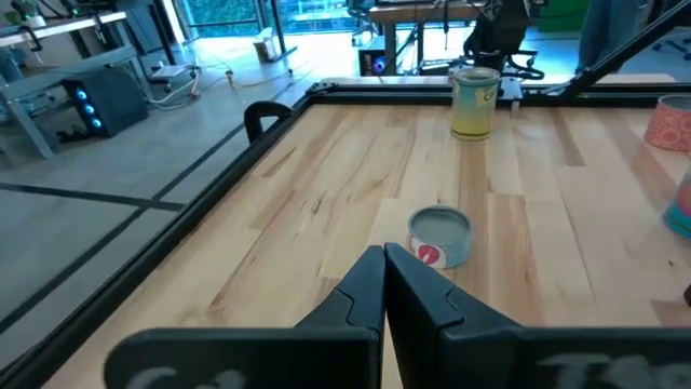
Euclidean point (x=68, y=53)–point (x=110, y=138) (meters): 1.05
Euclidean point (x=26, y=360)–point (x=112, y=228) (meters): 1.87
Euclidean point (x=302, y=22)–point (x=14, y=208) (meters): 3.57
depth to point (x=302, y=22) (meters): 4.44
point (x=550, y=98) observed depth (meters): 0.64
